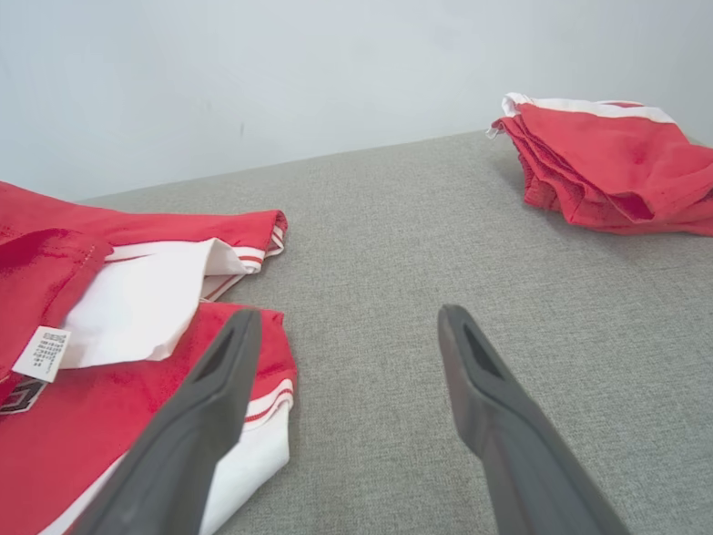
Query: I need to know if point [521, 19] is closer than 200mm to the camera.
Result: No.
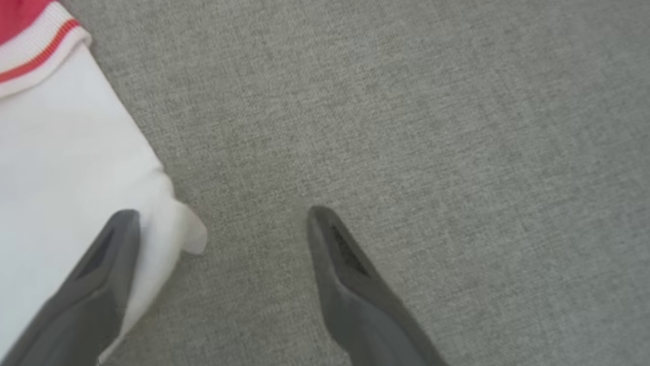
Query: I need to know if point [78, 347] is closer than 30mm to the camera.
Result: No.
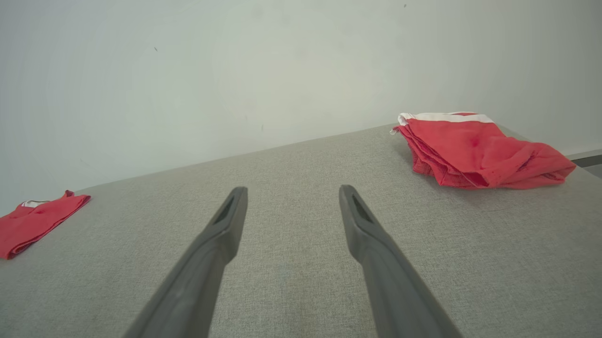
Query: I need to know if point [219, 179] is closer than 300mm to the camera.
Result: No.
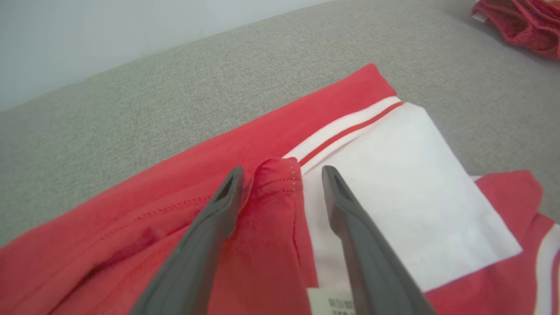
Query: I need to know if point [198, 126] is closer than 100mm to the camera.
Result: No.
